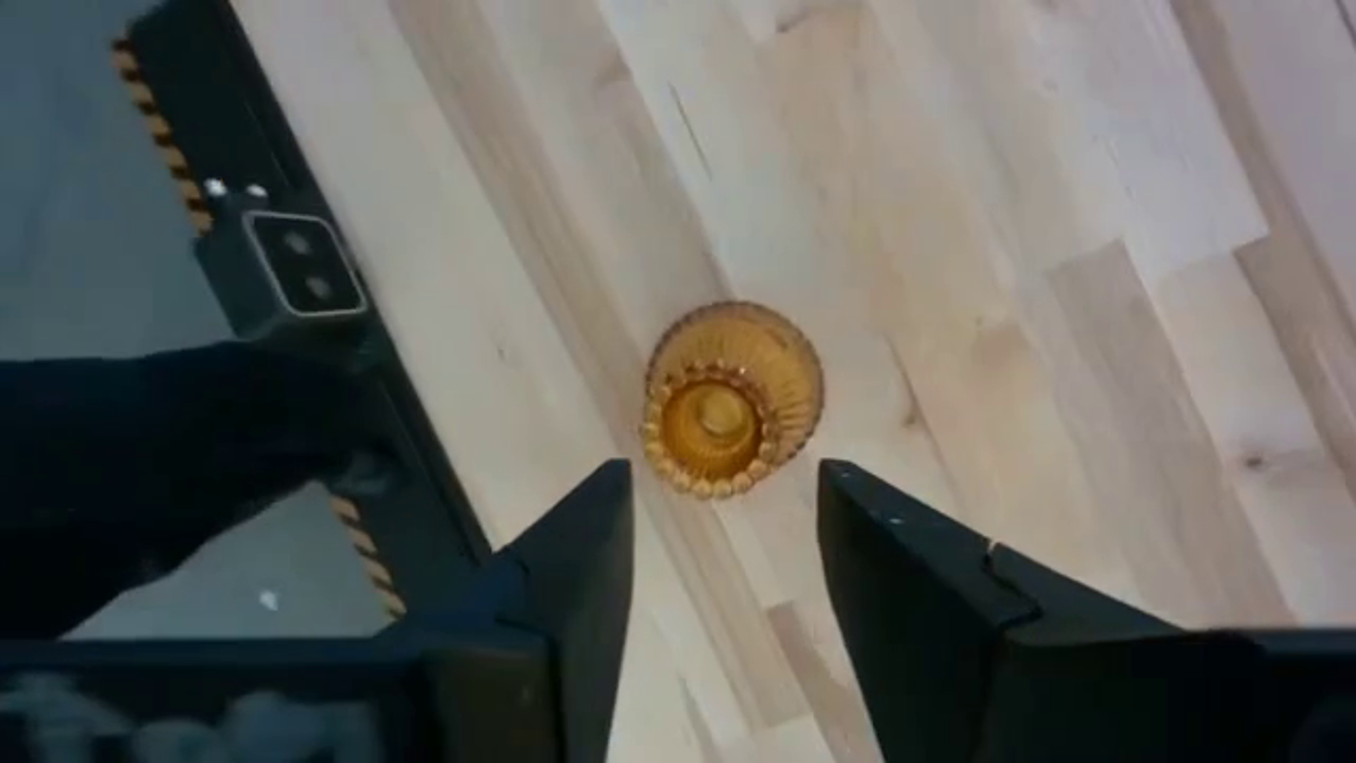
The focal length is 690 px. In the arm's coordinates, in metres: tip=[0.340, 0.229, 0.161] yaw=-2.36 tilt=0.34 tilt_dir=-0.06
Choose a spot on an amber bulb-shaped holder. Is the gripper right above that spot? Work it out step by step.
Amber bulb-shaped holder: pixel (736, 378)
Spot straight below the gripper: (783, 417)
Offset right in the image ≈ -0.013 m
Offset up in the image ≈ 0.011 m
Image right, in the arm's axes = (cos(yaw), sin(yaw)) = (cos(-2.36), sin(-2.36)) = (-0.710, -0.704)
Image up, in the arm's axes = (-sin(yaw), cos(yaw)) = (0.704, -0.710)
Move = offset right · image right + offset up · image up = -0.013 · (-0.710, -0.704) + 0.011 · (0.704, -0.710) = (0.017, 0.001) m
Goal = tip + move = (0.340, 0.229) + (0.017, 0.001) = (0.357, 0.230) m
Length of the move = √(0.017² + 0.001²) = 0.017 m
Lined up (within 0.02 m)? 0.017 < 0.02, so yes
